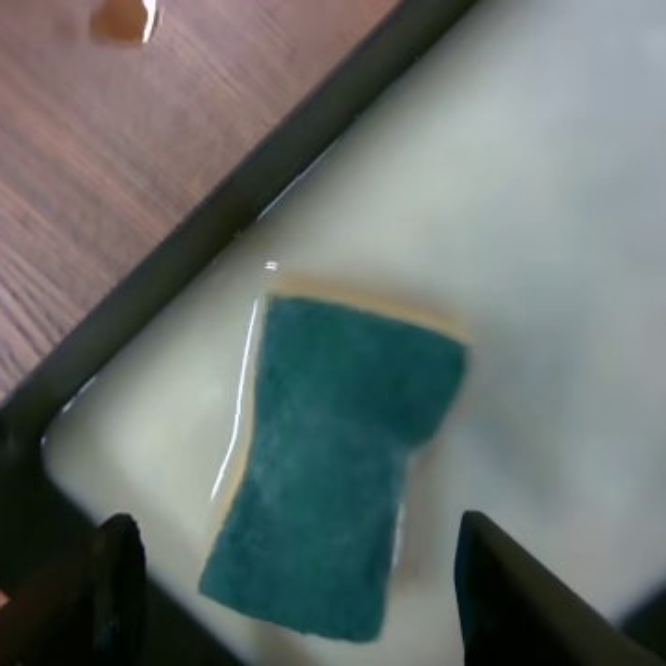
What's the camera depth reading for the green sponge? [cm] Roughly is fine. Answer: 16 cm.
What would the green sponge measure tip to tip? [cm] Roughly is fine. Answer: 10 cm.
